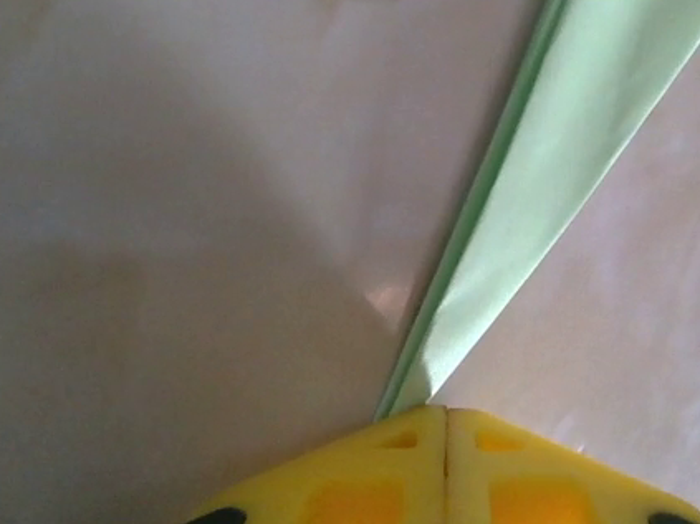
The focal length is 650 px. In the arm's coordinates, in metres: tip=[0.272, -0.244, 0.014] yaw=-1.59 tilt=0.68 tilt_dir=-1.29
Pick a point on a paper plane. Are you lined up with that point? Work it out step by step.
Paper plane: pixel (652, 19)
Spot straight below the gripper: (439, 437)
Error right in the image ~ 0.039 m
Error up in the image ~ 0.060 m
Image right, in the arm's axes = (cos(yaw), sin(yaw)) = (cos(-1.59), sin(-1.59)) = (-0.019, -1.000)
Image up, in the arm's axes = (-sin(yaw), cos(yaw)) = (1.000, -0.019)
Move = error right * image right + error up * image up = 0.039 * (-0.019, -1.000) + 0.060 * (1.000, -0.019) = (0.059, -0.040) m
Target = tip + move = (0.272, -0.244) + (0.059, -0.040) = (0.331, -0.284) m
Distance to move = sqrt(0.059**2 + (-0.040)**2) = 0.071 m
Lined up (within 0.02 m)? 0.071 >= 0.02, so no
